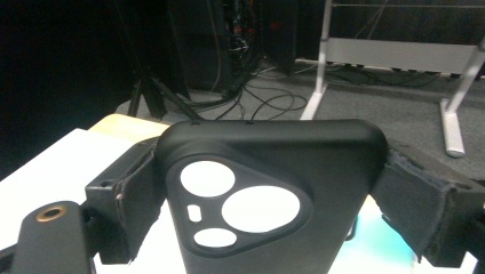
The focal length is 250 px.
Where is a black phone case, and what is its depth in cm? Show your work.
Position in the image: (269, 193)
Opposite edges: (167, 198), (366, 196)
Size in pixels = sqrt((366 - 167)**2 + (198 - 196)**2) = 199 px
Real size ~ 7.0 cm
Distance = focal length * real size / size in pixels = 250 * 7.0 / 199 = 8.8 cm
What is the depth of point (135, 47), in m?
1.379
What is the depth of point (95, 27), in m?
1.253
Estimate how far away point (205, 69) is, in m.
1.626
